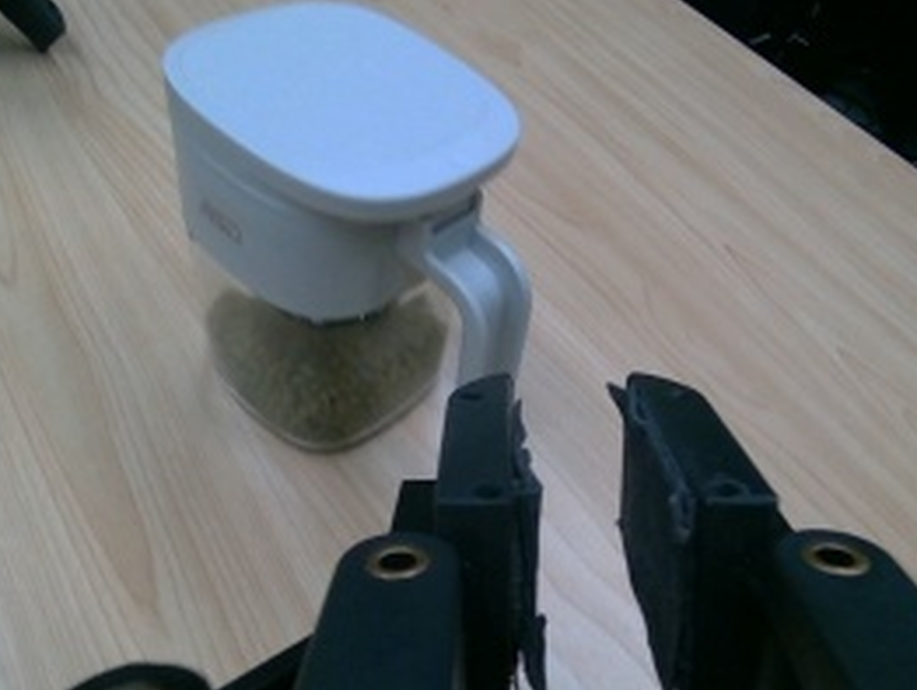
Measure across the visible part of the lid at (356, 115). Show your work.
Real span ≈ 9.0 cm
Endpoints: (182, 38), (489, 174)
Span in the image = √((489 − 182)² + (174 − 38)²) = 336 px
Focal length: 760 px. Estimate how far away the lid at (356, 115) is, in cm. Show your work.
Depth = focal length × real span / span in the image = 760 × 9.0 / 336 = 20.4 cm
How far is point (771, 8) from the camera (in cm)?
171.7
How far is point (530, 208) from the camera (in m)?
0.369
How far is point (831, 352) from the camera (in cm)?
34.7
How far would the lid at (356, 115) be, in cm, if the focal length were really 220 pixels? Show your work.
Depth = focal length × real span / span in the image = 220 × 9.0 / 336 = 5.9 cm
